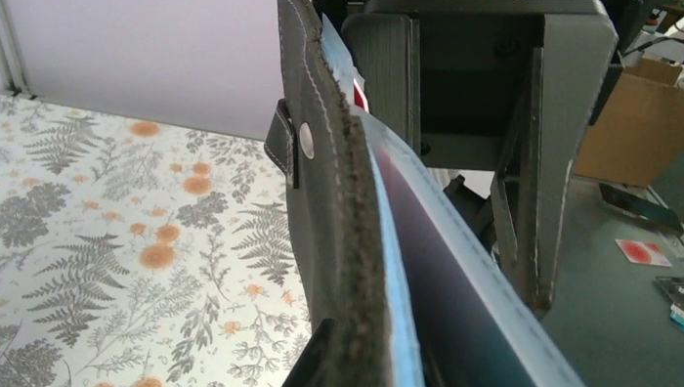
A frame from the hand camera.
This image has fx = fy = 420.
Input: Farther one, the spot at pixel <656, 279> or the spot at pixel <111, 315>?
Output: the spot at pixel <656, 279>
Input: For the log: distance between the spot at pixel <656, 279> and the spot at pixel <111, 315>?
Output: 81.3 cm
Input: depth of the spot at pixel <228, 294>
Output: 52.0 cm
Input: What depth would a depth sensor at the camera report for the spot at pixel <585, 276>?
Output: 66.7 cm
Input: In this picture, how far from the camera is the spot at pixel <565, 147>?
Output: 10.6 cm
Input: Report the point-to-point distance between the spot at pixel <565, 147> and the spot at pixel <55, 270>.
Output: 56.1 cm
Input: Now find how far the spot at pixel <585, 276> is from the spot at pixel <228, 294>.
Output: 55.1 cm
